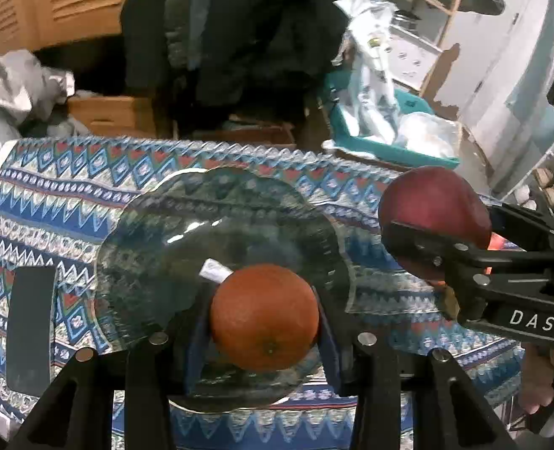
(1) For this image, is the patterned cloth at (65, 199) less than 600 mm away from the camera? Answer yes or no.
Solution: Yes
(2) Give the range difference of the spot at (470, 110) relative to the spot at (302, 199). Answer in millimeters. Answer in a sentence.
Solution: It's 1116 mm farther away.
(3) Please report the distance between the lens and the spot at (188, 132). Answer in millimeters. Answer in a sentence.
Solution: That's 758 mm.
